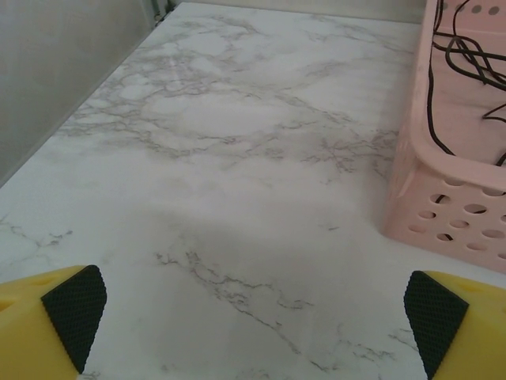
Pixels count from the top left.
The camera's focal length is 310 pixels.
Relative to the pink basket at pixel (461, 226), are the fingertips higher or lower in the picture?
lower
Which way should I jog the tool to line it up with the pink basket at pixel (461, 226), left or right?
right
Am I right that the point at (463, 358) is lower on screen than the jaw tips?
yes
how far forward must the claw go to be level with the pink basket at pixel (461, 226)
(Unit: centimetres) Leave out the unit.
5.5
